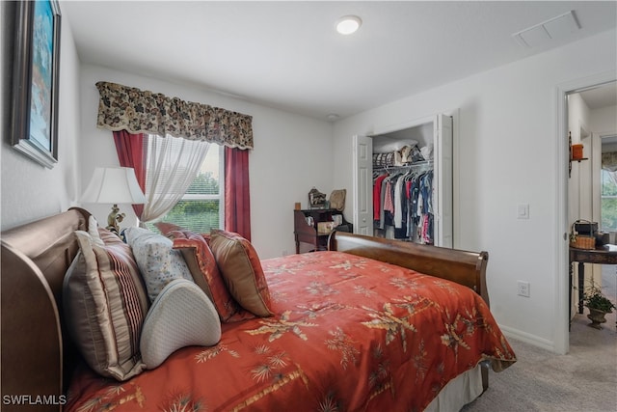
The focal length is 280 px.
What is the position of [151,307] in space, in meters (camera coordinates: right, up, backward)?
(-0.50, -0.32, -0.89)

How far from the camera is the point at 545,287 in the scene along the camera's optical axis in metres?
2.39

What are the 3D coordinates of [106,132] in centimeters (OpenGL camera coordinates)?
(-189, 69, -261)

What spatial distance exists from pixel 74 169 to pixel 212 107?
4.93 ft

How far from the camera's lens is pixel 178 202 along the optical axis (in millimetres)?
3092

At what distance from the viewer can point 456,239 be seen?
298 centimetres

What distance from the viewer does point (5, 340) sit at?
1.67ft

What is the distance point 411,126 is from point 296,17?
190cm

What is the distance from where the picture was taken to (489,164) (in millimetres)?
2729

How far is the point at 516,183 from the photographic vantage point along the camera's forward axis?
255cm

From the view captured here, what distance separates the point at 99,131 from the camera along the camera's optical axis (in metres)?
2.59

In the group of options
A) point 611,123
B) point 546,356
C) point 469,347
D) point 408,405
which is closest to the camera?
point 408,405

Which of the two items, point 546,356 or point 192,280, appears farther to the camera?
point 546,356

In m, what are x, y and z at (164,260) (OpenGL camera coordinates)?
(-0.54, -0.20, -1.04)

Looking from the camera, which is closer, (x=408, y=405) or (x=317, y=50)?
(x=408, y=405)

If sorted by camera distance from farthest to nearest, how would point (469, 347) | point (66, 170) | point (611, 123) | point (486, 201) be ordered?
point (611, 123)
point (486, 201)
point (66, 170)
point (469, 347)

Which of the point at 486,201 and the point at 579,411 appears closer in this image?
the point at 579,411

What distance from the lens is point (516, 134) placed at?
2541mm

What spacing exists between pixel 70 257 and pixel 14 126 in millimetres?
441

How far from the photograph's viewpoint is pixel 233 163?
3389 millimetres

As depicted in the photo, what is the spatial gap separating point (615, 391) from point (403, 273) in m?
1.52

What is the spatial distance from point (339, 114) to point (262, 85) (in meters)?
1.41

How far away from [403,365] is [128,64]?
10.2 ft
